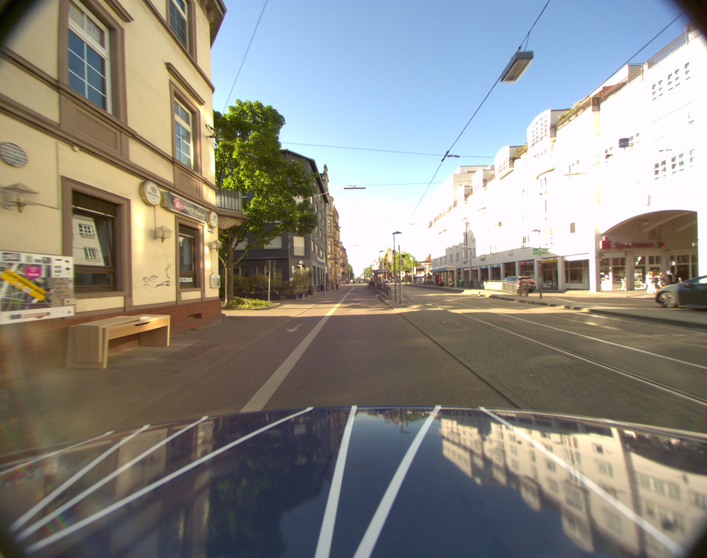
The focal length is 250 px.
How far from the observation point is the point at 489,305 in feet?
48.6

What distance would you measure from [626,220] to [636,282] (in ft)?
20.9

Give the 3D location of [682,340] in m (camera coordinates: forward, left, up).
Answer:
(6.34, -8.37, -1.49)

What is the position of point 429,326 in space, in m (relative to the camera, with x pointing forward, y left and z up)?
(8.35, -2.51, -1.50)

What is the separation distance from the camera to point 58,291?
4071 millimetres

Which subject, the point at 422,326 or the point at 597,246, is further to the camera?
the point at 597,246

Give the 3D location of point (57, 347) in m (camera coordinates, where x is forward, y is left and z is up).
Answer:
(4.31, 5.16, -1.14)

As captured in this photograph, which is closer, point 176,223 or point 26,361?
point 26,361

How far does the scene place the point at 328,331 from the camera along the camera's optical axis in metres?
8.04

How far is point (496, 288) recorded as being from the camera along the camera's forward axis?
22352 millimetres

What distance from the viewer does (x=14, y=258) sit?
3.87m

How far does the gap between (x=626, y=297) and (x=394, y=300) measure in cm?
1659

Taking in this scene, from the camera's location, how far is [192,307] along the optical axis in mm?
7768

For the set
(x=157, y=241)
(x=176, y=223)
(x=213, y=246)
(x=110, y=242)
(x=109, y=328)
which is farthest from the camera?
(x=213, y=246)

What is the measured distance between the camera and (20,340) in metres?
3.83

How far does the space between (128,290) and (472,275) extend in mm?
46694

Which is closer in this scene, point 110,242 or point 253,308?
point 110,242

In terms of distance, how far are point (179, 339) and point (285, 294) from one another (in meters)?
16.1

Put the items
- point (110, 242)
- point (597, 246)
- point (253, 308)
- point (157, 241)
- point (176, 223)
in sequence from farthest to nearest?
point (597, 246) → point (253, 308) → point (176, 223) → point (157, 241) → point (110, 242)

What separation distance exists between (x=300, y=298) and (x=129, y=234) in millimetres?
17304

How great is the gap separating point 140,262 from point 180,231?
1882mm

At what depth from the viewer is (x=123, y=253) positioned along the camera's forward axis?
5.62m

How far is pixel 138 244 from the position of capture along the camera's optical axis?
604cm
